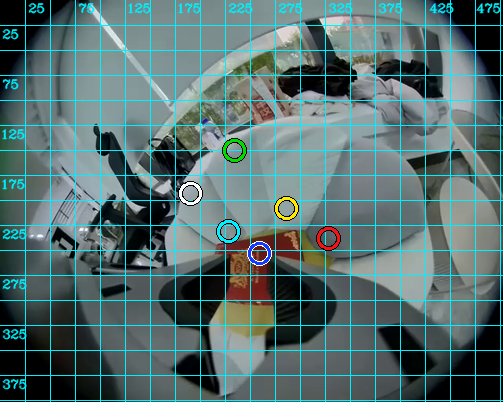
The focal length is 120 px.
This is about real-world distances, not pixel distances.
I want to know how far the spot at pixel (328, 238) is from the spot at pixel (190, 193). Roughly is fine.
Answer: Approximately 517mm.
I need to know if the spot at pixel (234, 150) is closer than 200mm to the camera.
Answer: No.
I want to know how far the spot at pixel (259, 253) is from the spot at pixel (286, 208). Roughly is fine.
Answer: approx 163mm
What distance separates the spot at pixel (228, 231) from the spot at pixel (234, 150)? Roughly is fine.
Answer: Roughly 302mm.
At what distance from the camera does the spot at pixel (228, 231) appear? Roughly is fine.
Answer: About 456mm from the camera.
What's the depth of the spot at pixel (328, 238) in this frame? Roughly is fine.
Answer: Its depth is about 272mm.
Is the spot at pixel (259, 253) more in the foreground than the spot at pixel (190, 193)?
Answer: Yes.
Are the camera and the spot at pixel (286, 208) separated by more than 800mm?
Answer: No.
